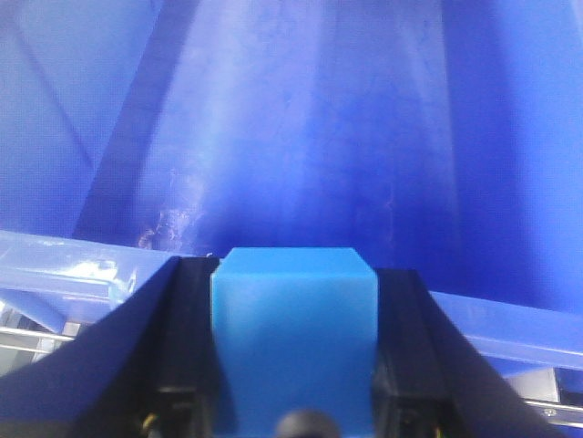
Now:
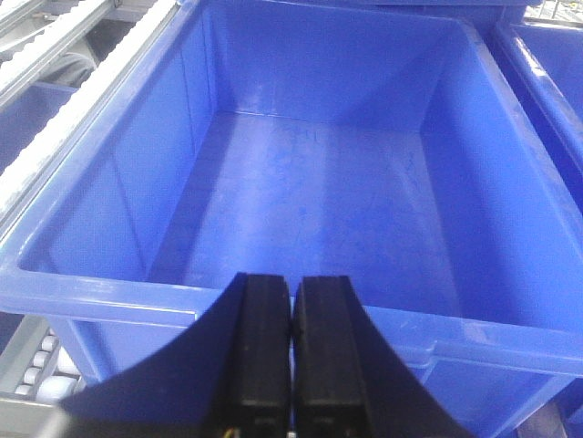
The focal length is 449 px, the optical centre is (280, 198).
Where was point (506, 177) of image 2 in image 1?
[549, 76]
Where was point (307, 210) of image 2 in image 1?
[292, 94]
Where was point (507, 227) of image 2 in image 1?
[537, 142]
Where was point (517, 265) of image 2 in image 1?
[541, 192]
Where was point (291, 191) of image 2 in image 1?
[275, 67]
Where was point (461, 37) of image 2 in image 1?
out of view
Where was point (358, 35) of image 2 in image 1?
out of view
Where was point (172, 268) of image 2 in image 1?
[126, 164]
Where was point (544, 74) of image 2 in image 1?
out of view
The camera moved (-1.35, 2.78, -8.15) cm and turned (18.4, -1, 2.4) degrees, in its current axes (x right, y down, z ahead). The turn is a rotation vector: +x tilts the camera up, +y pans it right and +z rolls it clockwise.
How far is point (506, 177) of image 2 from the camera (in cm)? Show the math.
Match in image 1: (549, 76)
Lens distortion: small
Corrected for the turn = (549, 76) rotated by (-18.4, 1, -2.4) degrees = (547, 212)
Disparity in x = 547 - 506 = 41 px
Pixels from centre = 547 - 280 = 267 px
Depth = (focal length × move right - pixels from centre × move ahead) / disparity = (449 × (-1.35) - 267 × (-8.15)) / 41 = (-606.15 - (-2176.05)) / 41 = 1569.9 / 41 = 38.3 cm
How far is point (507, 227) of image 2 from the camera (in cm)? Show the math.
Match in image 1: (537, 142)
Lens distortion: small
Corrected for the turn = (537, 142) rotated by (-18.4, 1, -2.4) degrees = (550, 277)
Disparity in y = 277 - 227 = 50 px
Pixels from centre = 277 - 198 = 79 px
Depth = (focal length × move down - pixels from centre × move ahead) / disparity = (449 × 2.78 - 79 × (-8.15)) / 50 = (1248.22 - (-643.85)) / 50 = 1892.07 / 50 = 37.8 cm
